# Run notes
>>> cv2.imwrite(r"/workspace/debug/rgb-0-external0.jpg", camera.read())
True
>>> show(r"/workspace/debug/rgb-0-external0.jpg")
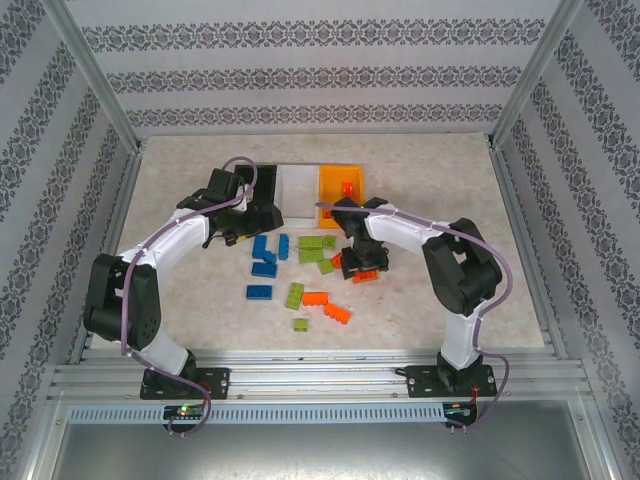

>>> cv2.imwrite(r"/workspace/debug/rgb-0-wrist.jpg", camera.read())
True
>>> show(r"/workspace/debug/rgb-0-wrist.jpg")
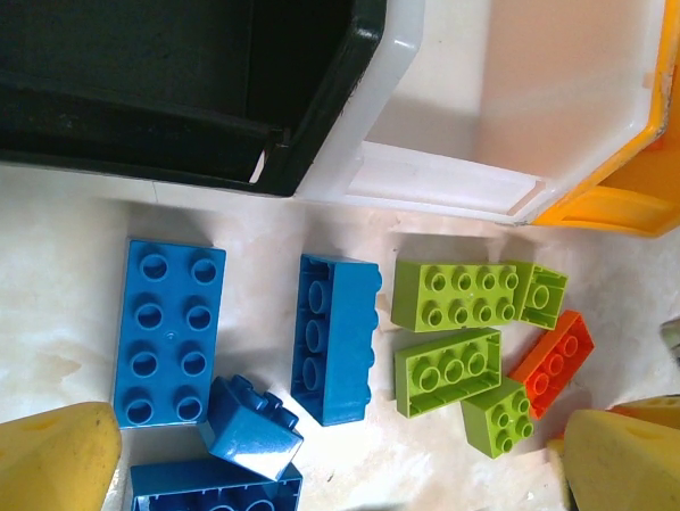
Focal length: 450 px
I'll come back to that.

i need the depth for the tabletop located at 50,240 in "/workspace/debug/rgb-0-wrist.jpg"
148 millimetres.
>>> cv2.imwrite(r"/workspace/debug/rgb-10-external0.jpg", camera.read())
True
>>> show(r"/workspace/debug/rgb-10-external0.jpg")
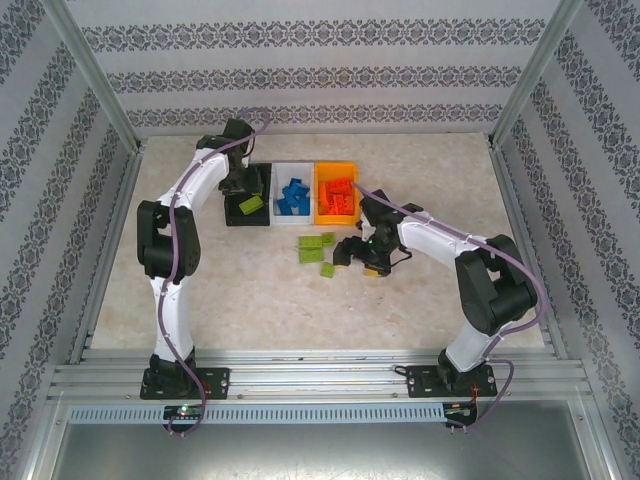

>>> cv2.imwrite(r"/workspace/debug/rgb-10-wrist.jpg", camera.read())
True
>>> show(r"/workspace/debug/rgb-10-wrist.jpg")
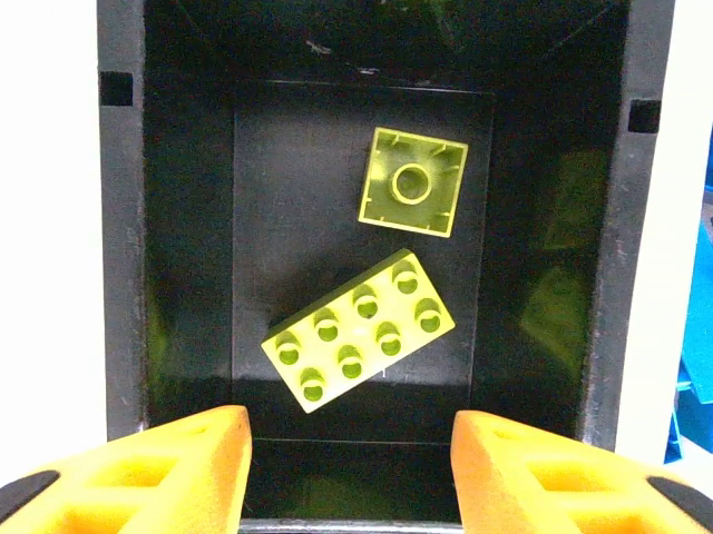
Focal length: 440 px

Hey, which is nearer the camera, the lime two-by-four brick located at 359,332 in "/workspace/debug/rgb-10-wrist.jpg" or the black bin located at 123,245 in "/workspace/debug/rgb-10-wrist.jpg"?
That's the black bin.
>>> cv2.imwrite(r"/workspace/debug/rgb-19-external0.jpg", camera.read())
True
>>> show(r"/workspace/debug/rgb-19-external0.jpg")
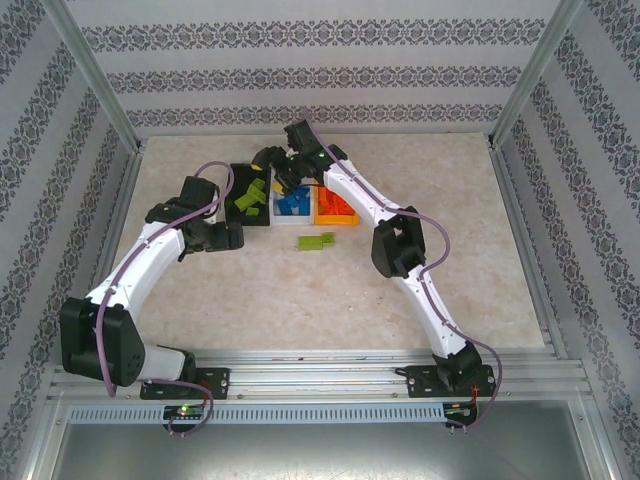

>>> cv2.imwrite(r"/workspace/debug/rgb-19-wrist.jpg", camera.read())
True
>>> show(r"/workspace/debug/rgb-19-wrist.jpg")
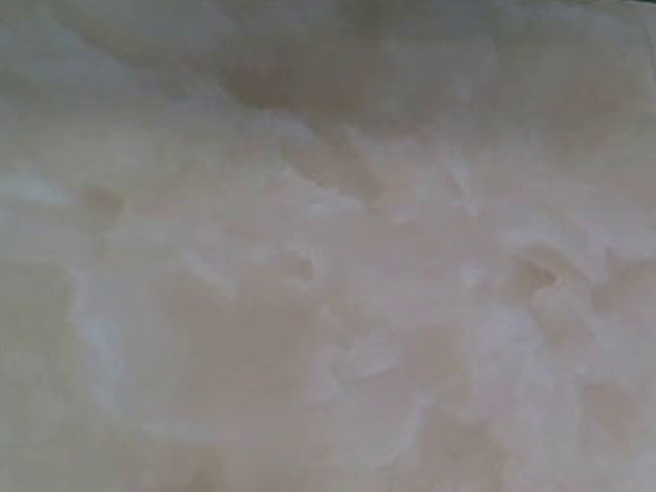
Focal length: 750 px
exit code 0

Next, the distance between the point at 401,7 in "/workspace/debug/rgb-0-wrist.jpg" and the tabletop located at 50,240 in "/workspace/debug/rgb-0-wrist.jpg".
Around 131 millimetres.
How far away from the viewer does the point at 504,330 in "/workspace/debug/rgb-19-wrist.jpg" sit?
I'd say 211 millimetres.
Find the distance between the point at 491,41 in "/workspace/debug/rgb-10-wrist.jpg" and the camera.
About 120 millimetres.
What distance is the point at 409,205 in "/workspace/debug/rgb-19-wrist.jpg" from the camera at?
I'd estimate 211 millimetres.
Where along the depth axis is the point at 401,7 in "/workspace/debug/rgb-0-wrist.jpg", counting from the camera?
I'd estimate 111 millimetres.
